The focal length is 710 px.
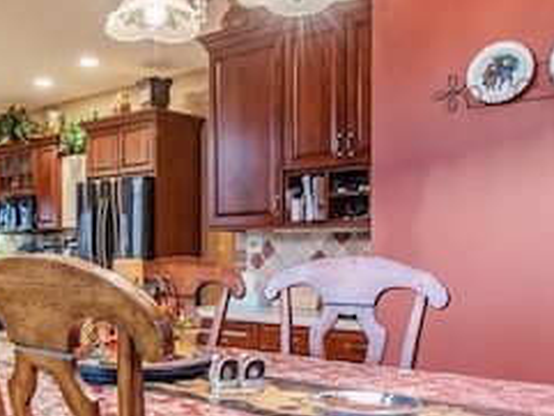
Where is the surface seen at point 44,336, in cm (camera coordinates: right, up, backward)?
(-34, -19, -98)

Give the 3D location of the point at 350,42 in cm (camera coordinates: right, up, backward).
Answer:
(33, 80, -367)

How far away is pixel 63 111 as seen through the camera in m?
7.36

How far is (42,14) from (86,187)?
155 cm

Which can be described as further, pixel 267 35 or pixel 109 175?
pixel 109 175

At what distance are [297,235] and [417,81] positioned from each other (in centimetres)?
156

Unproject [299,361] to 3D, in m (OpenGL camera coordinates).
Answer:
(0.06, -0.43, -1.98)

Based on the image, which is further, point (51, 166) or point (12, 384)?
point (51, 166)

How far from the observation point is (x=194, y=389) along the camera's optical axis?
1.53 m

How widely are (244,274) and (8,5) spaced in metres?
2.33

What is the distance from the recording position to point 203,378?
1677 millimetres

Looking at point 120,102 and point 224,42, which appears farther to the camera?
point 120,102

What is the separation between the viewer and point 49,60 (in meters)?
5.79

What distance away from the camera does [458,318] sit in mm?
2785

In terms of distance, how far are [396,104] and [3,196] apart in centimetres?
516

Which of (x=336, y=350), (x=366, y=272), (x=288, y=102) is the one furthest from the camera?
(x=288, y=102)

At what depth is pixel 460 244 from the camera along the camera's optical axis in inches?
110

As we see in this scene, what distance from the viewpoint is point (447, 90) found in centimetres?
287

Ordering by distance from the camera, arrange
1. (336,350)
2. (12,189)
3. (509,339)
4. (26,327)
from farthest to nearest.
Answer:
(12,189), (336,350), (509,339), (26,327)

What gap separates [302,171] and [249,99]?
52cm

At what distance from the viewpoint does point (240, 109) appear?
13.2ft

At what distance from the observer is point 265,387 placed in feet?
5.19

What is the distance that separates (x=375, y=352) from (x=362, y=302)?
149 mm
